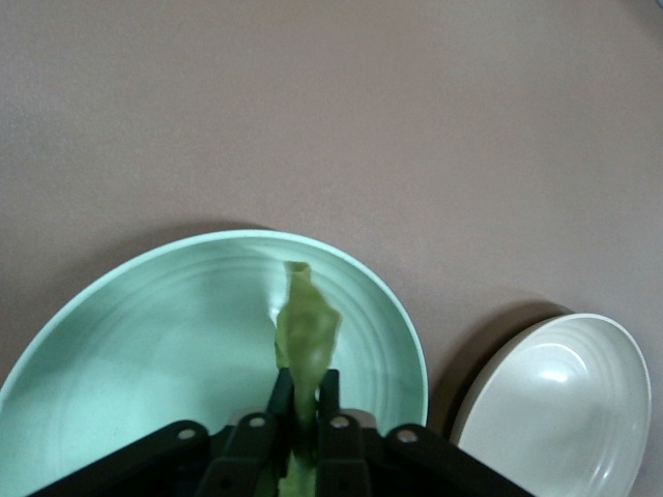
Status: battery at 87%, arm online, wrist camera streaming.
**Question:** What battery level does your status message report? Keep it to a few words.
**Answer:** 87%

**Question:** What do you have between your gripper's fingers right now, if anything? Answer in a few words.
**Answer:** A leafy, pale green piece

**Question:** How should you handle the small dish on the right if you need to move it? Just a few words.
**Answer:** Grip the rim and keep it level

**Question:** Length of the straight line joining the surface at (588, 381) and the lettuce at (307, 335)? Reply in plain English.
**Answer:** I get 10.3 inches.

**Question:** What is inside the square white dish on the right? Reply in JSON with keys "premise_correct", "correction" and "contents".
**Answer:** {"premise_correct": false, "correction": "The white dish on the right is round, not square.", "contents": "nothing visible"}

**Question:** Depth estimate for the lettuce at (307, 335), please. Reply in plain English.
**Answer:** Somewhere near 5.0 inches.

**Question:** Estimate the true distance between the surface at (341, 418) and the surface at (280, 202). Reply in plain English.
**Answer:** Estimated: 4.4 inches.

